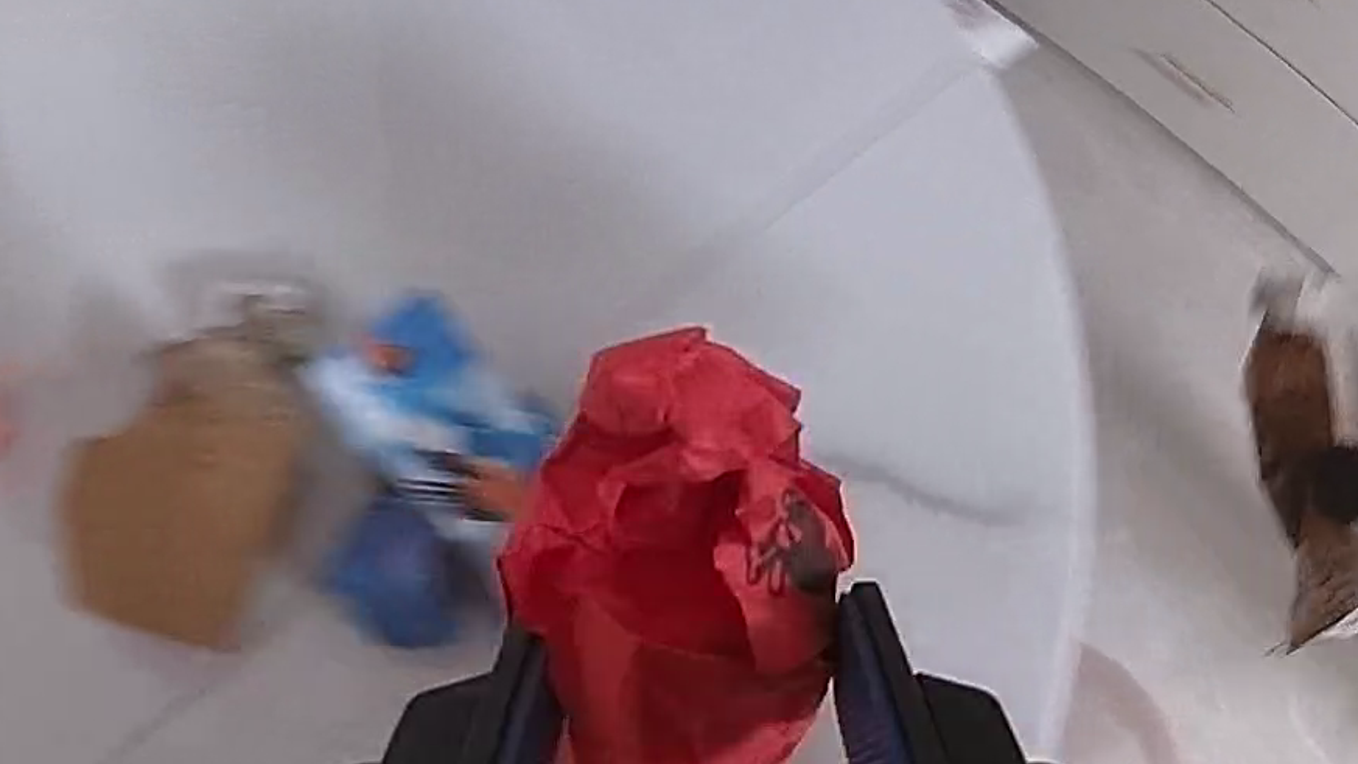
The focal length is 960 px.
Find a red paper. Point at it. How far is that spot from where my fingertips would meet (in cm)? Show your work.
Where the fingertips would meet: pixel (691, 638), depth ≈ 13.1 cm
Red paper: pixel (675, 553), depth ≈ 10.9 cm
Ahead = object depth - fingertip depth = 10.9 - 13.1 = -2.2 cm
Right of the fingertips ≈ -0.2 cm
Down from the fingertips ≈ -1.6 cm
Straight-line distance = √(ahead² + right² + down²) = √((-2.2)² + (-0.2)² + (-1.6)²) = 2.7 cm
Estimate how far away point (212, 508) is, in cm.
24.7
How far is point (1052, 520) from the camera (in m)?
0.358
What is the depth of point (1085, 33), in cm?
177.6
